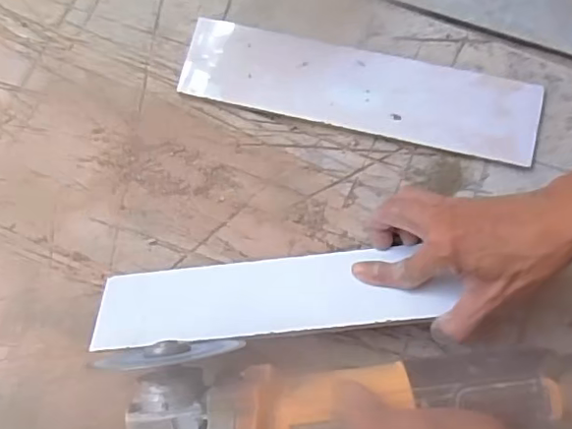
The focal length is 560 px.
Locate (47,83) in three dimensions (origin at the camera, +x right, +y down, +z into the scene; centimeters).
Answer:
(-20.7, -11.4, 48.9)

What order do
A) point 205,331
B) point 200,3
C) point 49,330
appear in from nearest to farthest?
point 205,331 → point 49,330 → point 200,3

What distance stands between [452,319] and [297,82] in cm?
23.1

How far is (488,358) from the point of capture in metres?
0.340

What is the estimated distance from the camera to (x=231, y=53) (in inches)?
18.84

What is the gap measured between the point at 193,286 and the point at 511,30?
1.160 feet

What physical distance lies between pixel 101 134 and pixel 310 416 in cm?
29.5

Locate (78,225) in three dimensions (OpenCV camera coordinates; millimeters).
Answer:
(-171, 9, 463)

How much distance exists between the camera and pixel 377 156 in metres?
0.471

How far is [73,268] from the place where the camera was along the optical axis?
455 mm

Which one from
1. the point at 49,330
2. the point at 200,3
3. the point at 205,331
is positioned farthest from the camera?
the point at 200,3

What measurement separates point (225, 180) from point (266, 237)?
2.33 inches

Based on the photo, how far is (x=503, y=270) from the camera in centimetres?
36.4

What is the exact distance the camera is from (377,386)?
33.2 centimetres

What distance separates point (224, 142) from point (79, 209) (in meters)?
0.132

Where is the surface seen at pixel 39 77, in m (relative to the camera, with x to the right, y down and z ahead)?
(-0.214, -0.119, 0.490)

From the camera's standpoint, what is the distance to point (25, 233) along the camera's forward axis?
46.0 cm

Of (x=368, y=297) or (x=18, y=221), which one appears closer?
(x=368, y=297)

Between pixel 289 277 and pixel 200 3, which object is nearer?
pixel 289 277

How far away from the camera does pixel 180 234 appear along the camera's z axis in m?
0.460

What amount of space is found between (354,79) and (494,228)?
0.604ft

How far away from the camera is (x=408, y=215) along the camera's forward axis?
15.57 inches

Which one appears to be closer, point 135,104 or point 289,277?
point 289,277
